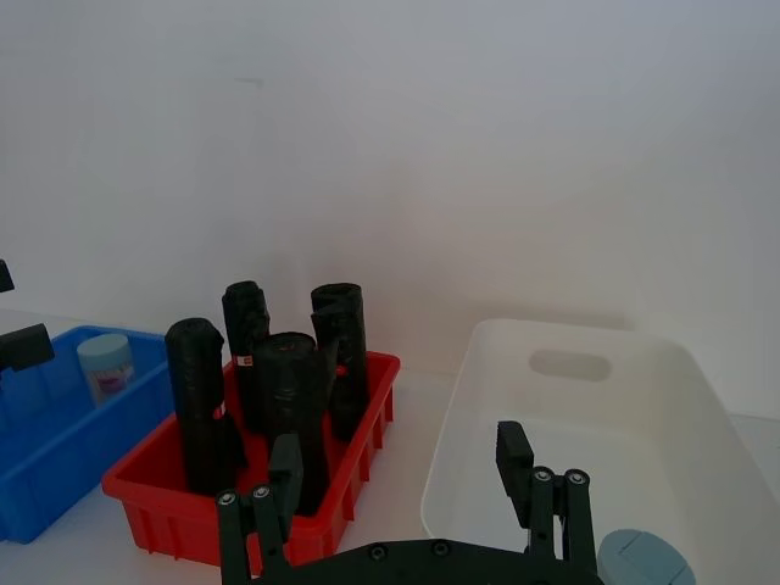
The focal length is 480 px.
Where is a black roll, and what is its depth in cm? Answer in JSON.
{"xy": [336, 304], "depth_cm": 43.2}
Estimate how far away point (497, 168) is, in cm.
51.0
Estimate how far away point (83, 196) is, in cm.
67.4
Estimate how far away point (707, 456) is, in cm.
36.1
